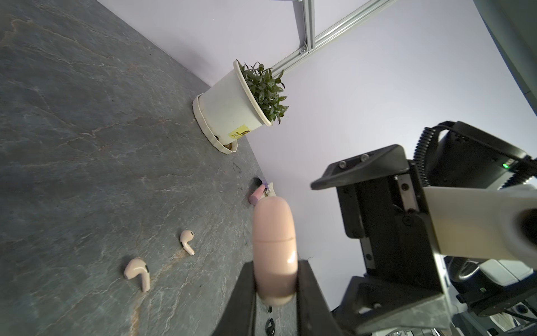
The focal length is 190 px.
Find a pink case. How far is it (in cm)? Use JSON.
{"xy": [274, 242], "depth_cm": 8.0}
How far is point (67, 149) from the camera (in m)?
0.179
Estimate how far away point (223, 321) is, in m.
0.065
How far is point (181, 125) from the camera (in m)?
0.376
